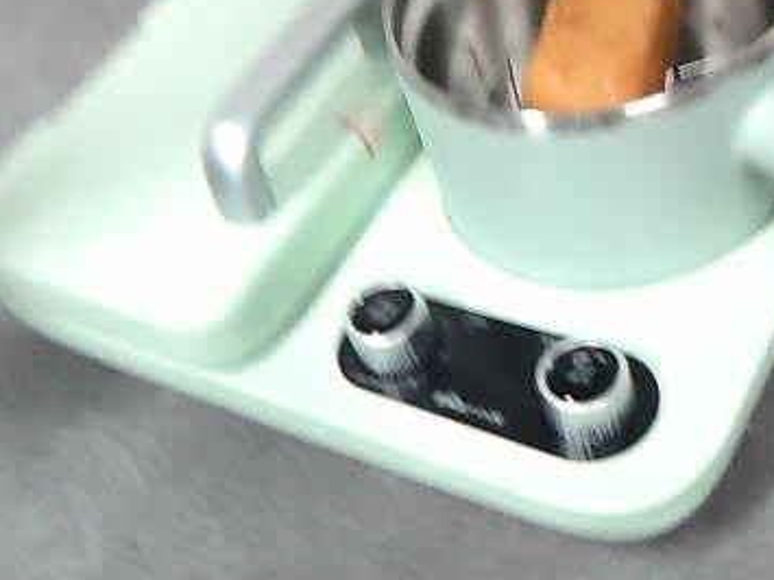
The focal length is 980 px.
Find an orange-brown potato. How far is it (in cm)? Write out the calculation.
Location: (602, 33)
Opposite edges: (544, 20), (678, 53)
Apparent size = sqrt((678 - 544)^2 + (53 - 20)^2) = 138 px
True size: about 5.2 cm
Depth = focal length * true size / apparent size = 980 * 5.2 / 138 = 36.9 cm
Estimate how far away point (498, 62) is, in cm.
39.5
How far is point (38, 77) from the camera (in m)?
0.670
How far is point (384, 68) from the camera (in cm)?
43.5
